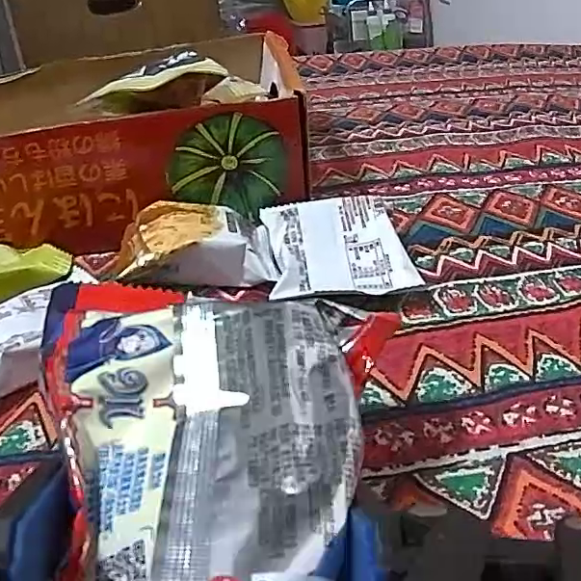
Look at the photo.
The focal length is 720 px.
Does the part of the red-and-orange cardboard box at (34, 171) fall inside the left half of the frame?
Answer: yes
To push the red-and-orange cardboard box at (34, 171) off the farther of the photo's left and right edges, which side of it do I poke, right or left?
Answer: left
